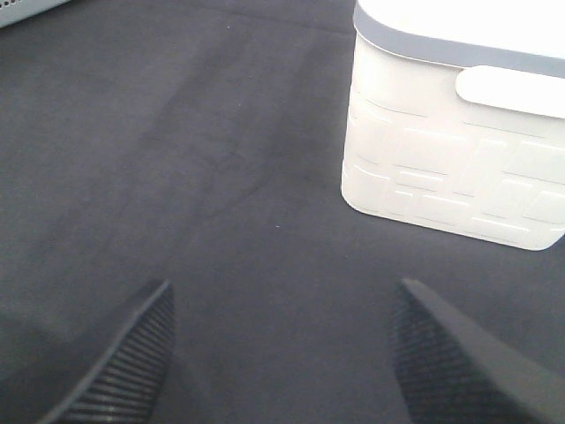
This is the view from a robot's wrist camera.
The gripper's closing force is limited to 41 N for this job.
Guess how far the point at 103,133 is from the lens. [cm] Roughly is fine. 50 cm
What's the camera depth reading for the white bin at pixel 459,167? [cm] Roughly is fine. 37 cm
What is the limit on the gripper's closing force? 41 N
So how far away from us is the point at 252,202 in this picture? [cm] Roughly is fine. 45 cm
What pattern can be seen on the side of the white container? Its side has a pattern of rectangular blocks, a bit like brickwork.
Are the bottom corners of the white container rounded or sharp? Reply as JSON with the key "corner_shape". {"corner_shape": "rounded"}
Find the difference in distance from the camera, the point at 233,144 versus the point at 380,304. [cm] Roughly is fine. 11 cm
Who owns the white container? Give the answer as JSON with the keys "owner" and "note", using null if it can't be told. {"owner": null, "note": "The photo doesn't show who owns it."}
